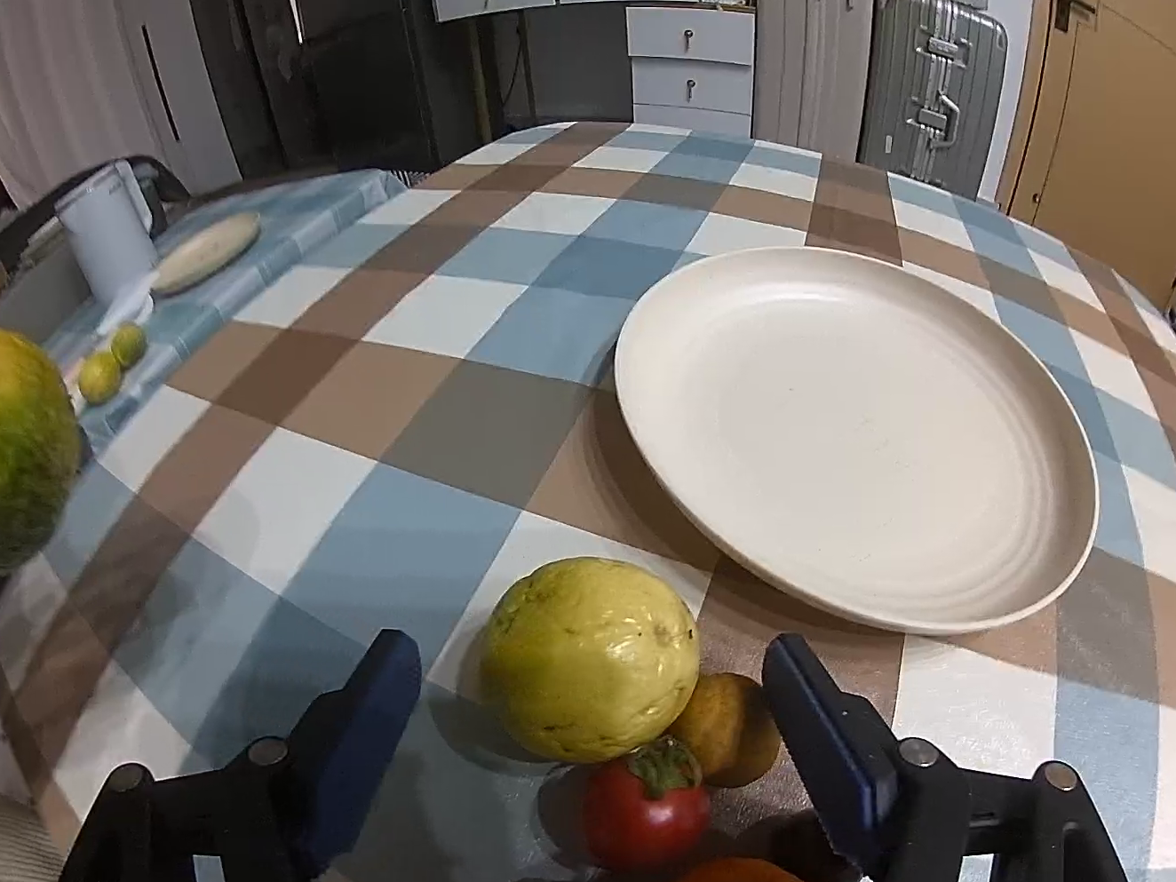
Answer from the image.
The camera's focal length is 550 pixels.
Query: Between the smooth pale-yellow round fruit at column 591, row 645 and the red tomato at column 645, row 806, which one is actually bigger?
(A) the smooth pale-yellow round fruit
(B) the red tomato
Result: A
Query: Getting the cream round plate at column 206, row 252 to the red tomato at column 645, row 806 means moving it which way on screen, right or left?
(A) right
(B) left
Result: A
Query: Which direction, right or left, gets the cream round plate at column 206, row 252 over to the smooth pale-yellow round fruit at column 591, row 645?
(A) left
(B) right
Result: B
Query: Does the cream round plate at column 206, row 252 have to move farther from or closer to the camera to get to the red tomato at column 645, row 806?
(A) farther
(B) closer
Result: B
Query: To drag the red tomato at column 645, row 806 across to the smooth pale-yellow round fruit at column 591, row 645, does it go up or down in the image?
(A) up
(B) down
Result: A
